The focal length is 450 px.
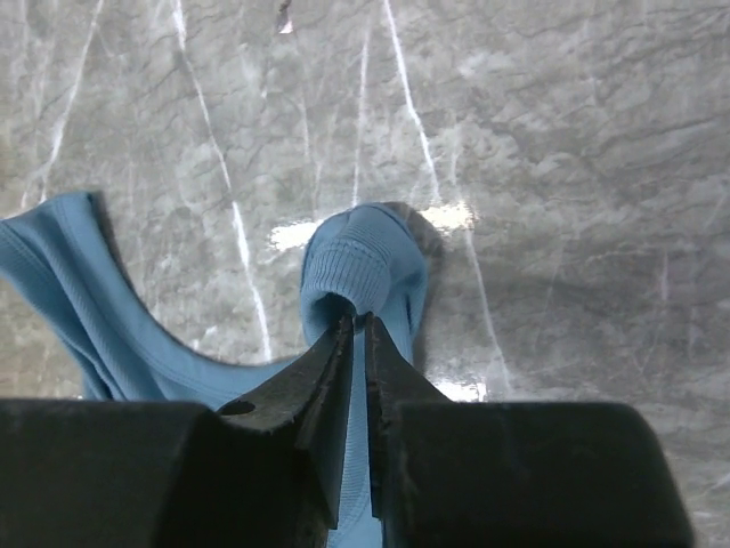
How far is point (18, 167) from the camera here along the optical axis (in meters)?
0.269

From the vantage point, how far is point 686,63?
0.492ft

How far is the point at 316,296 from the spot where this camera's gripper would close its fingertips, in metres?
0.020

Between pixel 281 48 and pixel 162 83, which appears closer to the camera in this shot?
pixel 281 48

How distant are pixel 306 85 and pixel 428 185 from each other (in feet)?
0.235

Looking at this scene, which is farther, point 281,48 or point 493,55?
point 281,48

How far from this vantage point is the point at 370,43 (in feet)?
0.609

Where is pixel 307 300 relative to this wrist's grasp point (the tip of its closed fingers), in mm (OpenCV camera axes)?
(-18, -8, 11)

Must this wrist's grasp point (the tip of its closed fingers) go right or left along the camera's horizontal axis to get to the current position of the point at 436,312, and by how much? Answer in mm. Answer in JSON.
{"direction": "right", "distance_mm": 32}

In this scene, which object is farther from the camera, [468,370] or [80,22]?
[80,22]

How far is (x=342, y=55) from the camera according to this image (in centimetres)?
19.1

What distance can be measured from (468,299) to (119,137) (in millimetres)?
201

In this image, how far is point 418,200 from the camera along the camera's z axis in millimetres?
188

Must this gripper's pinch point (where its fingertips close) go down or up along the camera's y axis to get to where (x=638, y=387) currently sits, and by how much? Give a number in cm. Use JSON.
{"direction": "down", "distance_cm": 2.5}

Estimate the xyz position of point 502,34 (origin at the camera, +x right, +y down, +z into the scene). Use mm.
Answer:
(49, -89, 168)

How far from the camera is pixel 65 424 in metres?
0.033

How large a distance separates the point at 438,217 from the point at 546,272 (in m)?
0.048

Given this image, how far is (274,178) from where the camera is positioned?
21.0 cm

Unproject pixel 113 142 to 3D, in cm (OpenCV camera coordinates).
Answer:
(-14.1, -7.0, 24.1)

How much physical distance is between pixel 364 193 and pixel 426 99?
0.046 metres

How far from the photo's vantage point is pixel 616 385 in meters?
0.171

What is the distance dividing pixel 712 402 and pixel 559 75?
0.429ft

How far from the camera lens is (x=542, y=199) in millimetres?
171

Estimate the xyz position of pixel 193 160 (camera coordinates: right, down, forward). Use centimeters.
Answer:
(-9.1, -5.6, 22.4)

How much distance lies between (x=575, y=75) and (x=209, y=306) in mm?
196

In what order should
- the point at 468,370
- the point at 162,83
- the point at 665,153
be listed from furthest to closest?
the point at 162,83
the point at 468,370
the point at 665,153

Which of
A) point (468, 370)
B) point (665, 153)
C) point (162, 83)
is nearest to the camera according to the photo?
point (665, 153)
